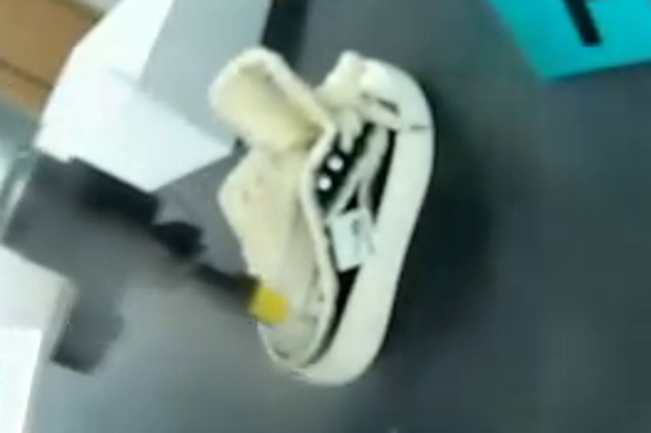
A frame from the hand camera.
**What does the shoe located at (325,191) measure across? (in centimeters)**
13.6 cm

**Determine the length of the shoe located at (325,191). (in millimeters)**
205 mm

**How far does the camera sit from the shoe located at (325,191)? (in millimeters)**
326 mm

